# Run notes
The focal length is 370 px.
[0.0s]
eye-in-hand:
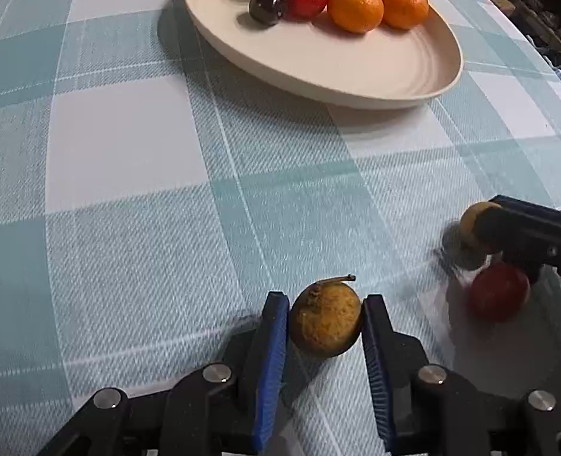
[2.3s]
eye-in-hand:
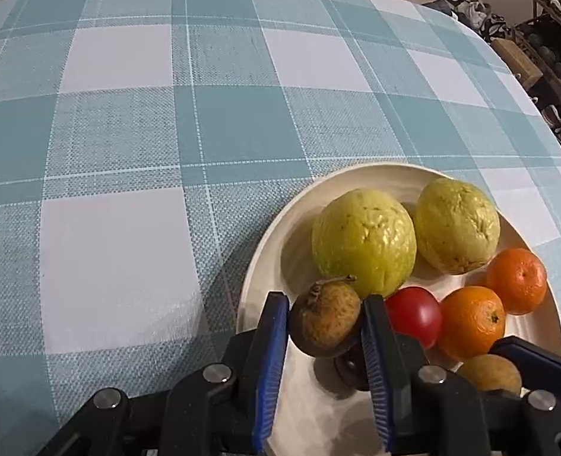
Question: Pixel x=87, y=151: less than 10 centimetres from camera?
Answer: No.

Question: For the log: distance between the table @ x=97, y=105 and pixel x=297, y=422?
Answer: 19.9 centimetres.

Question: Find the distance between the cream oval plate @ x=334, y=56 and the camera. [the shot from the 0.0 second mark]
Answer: 21.5 centimetres.

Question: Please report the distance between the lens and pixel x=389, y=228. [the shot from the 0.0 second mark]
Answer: 17.0 centimetres.

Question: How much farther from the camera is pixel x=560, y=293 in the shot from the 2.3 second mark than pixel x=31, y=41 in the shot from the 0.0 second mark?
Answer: 4.9 centimetres.

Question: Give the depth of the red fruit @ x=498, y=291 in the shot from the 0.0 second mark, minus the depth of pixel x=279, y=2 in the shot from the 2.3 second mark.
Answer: -15.1 centimetres.

